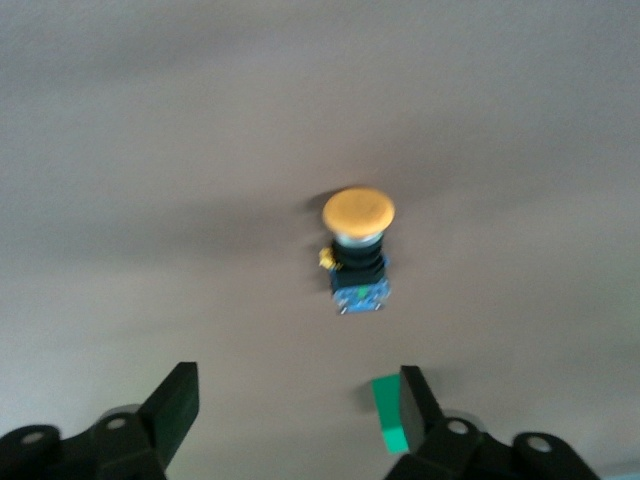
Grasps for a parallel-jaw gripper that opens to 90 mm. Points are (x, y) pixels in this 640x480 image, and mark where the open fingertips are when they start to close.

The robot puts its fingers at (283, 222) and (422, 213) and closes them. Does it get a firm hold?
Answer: Yes

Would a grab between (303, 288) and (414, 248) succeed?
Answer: Yes

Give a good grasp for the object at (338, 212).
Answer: [[302, 252], [398, 241]]

